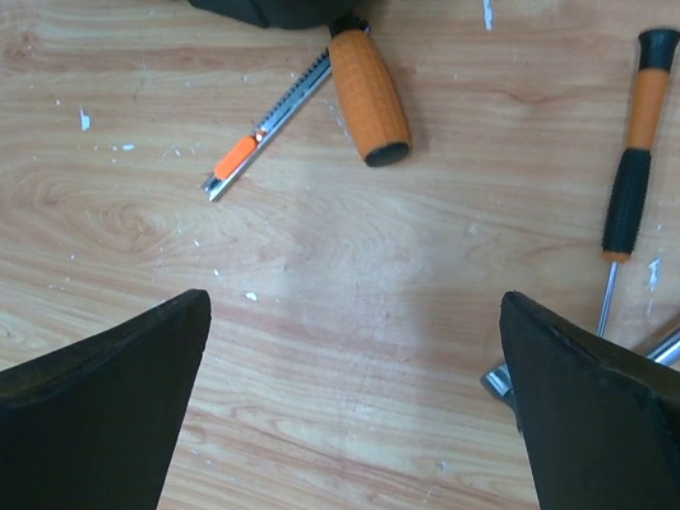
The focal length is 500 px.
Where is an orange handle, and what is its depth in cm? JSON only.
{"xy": [368, 96], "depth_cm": 22.2}
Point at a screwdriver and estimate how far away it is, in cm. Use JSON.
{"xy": [656, 42], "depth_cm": 19.4}
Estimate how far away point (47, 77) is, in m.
0.326
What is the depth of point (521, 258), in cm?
21.9
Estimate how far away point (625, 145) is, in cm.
20.3
